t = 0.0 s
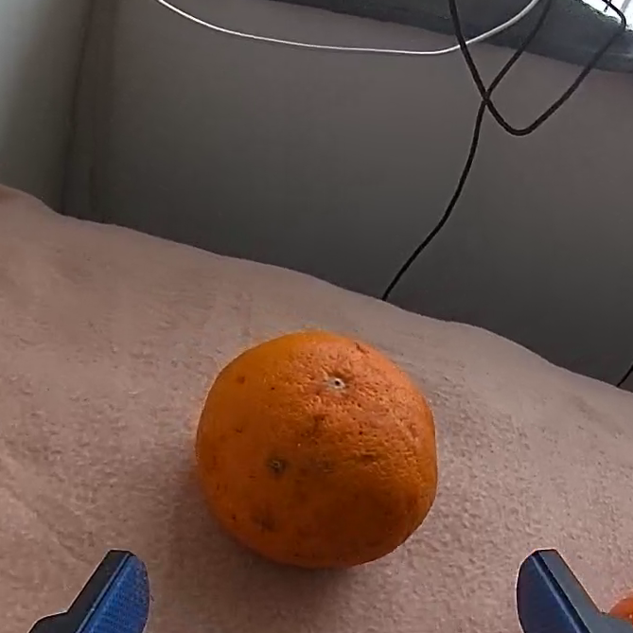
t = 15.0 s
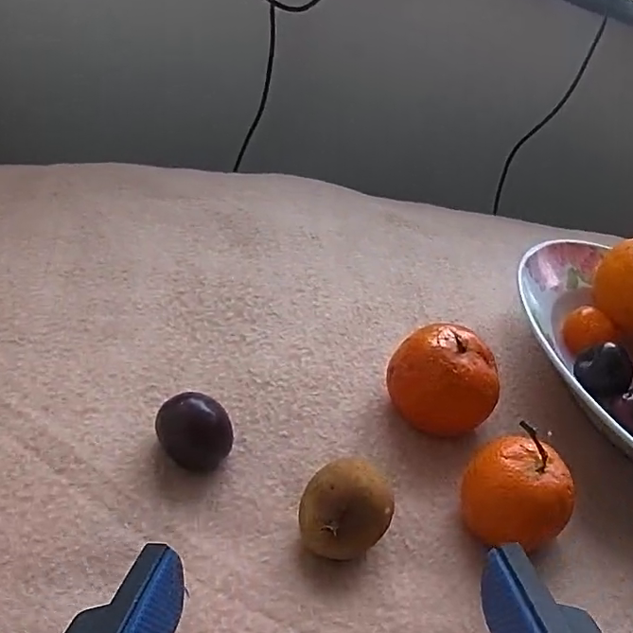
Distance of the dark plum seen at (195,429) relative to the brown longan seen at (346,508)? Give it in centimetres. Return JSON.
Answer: {"answer_cm": 5.1}
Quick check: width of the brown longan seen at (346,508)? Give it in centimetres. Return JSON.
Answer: {"answer_cm": 2.6}
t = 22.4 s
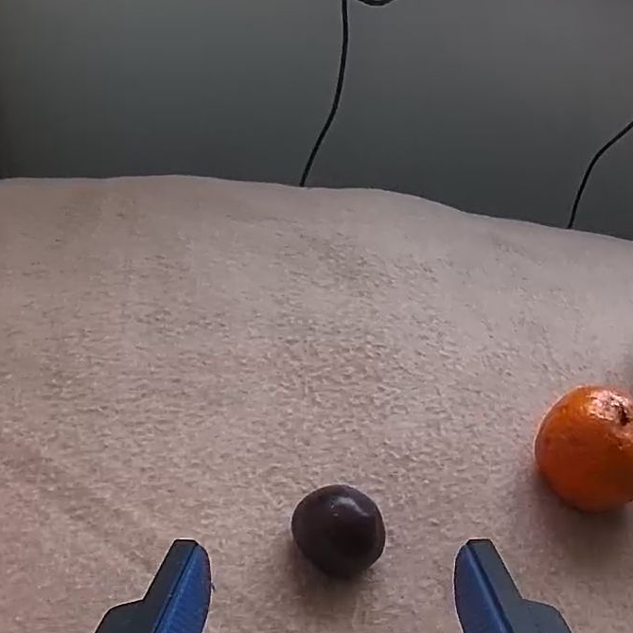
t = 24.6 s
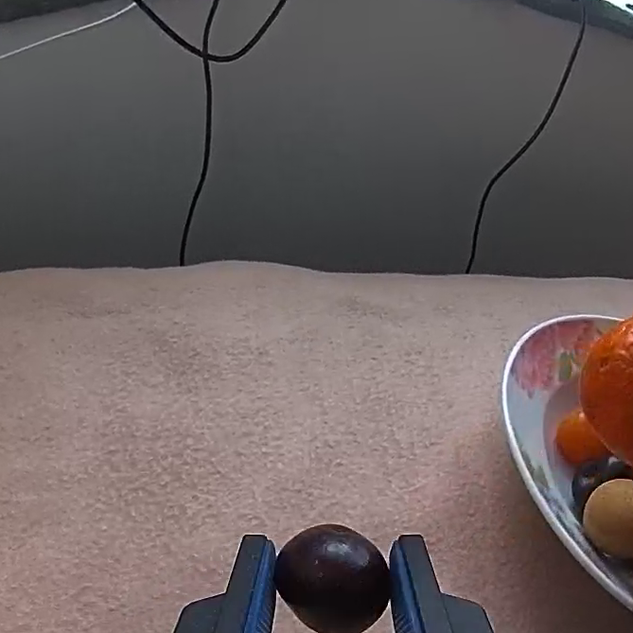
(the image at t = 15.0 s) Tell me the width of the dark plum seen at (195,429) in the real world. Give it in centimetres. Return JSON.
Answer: {"answer_cm": 2.5}
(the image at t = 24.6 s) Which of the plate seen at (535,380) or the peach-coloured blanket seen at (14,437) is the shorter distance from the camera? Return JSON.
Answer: {"answer": "peach-coloured blanket"}
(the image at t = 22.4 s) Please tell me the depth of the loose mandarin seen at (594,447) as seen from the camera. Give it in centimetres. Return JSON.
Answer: {"answer_cm": 16.3}
